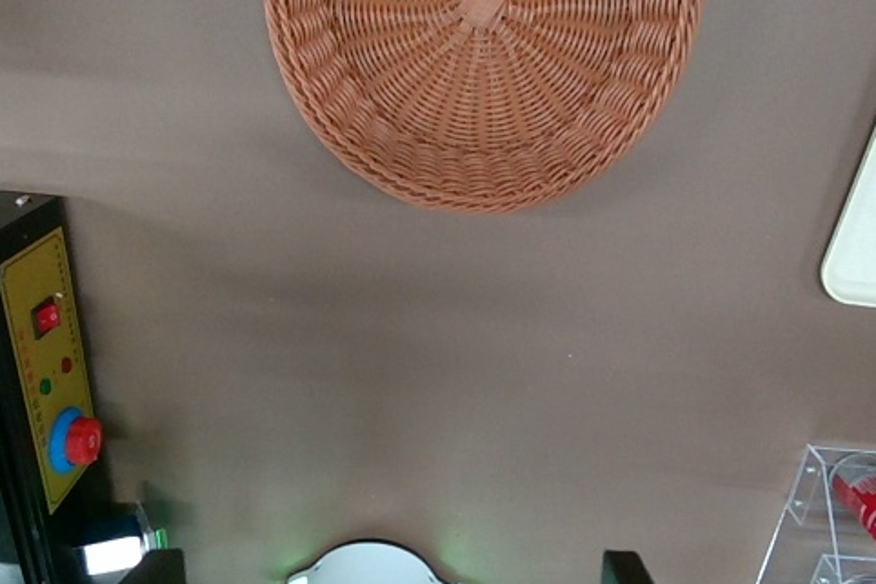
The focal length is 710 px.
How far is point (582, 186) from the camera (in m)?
0.526
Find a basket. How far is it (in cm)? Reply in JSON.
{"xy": [480, 44], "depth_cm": 52.3}
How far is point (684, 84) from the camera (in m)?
0.543
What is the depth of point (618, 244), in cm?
60.3
